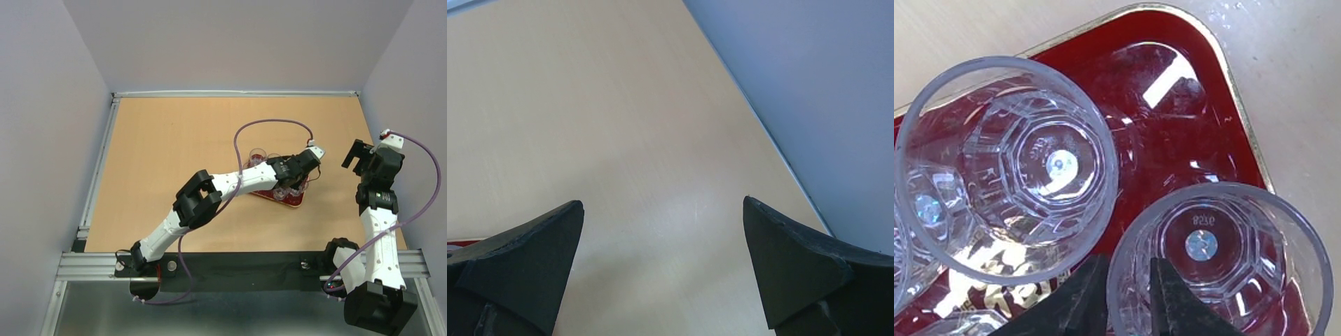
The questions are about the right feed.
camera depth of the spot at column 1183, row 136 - 8 in
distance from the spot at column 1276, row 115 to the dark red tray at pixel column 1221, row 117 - 1 in
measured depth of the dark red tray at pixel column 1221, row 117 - 7 in
